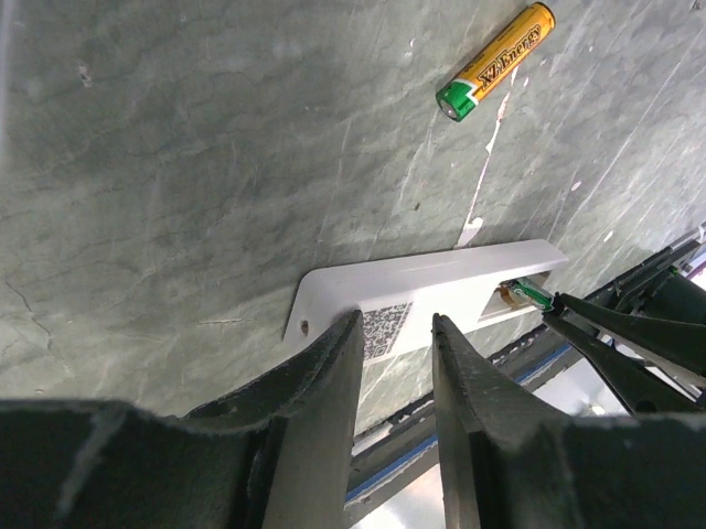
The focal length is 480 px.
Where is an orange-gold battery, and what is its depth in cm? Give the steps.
Location: (493, 65)
Endpoints: (484, 48), (509, 74)
Span in the image = √((509 - 484)² + (74 - 48)²) = 36 px
Physical span ≈ 1.0 cm
Depth = focal length × physical span / span in the image = 480 × 1.0 / 36 = 13.3 cm
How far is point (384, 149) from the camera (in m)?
0.143
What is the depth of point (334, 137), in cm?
12.8
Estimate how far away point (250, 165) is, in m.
0.117
